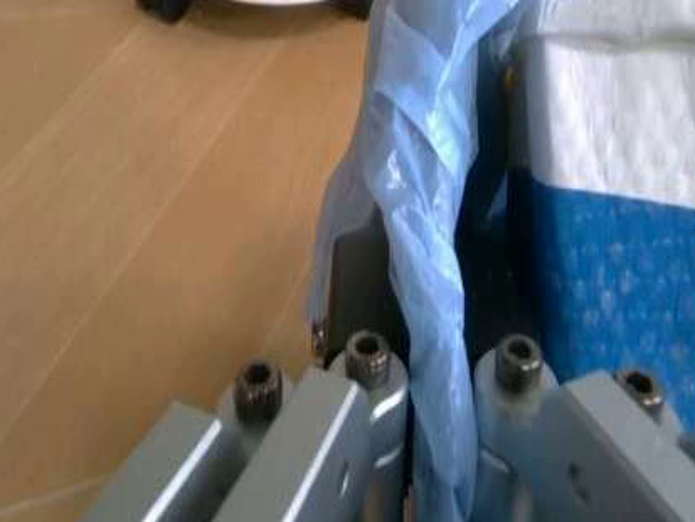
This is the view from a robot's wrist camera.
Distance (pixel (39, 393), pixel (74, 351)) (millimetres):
35
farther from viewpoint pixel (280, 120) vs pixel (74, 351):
pixel (280, 120)
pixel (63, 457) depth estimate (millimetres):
445
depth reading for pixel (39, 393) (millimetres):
459
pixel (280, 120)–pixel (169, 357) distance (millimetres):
229
